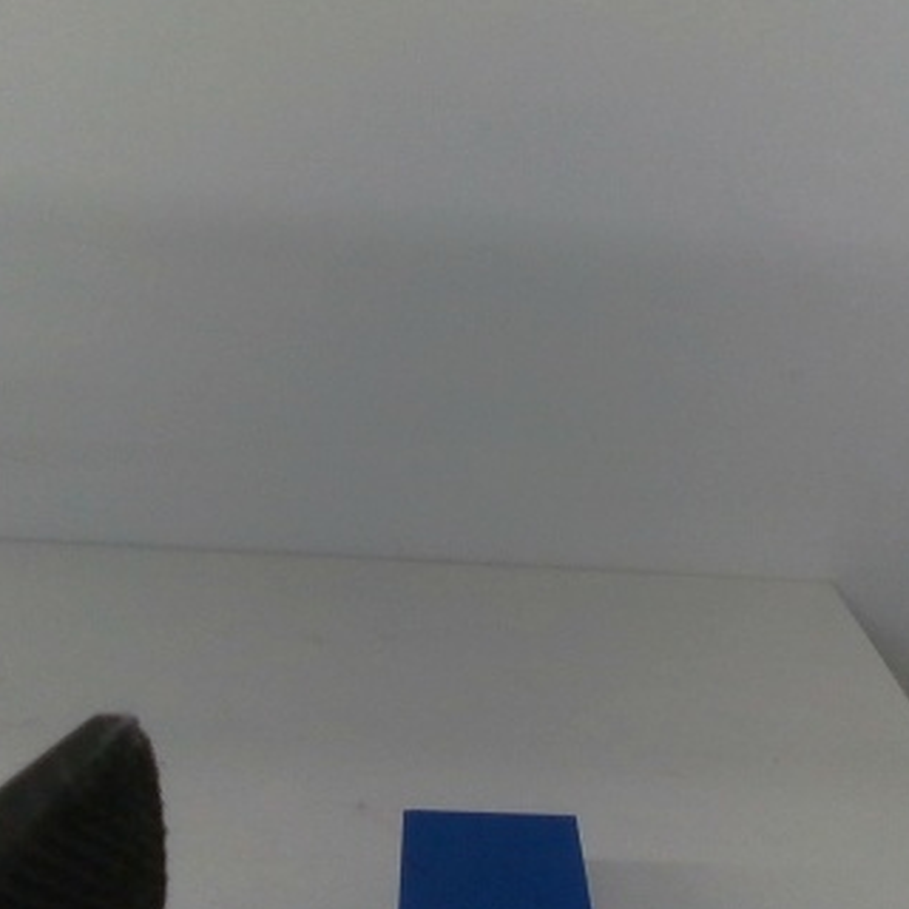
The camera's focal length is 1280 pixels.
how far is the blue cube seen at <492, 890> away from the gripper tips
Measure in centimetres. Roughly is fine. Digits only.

23

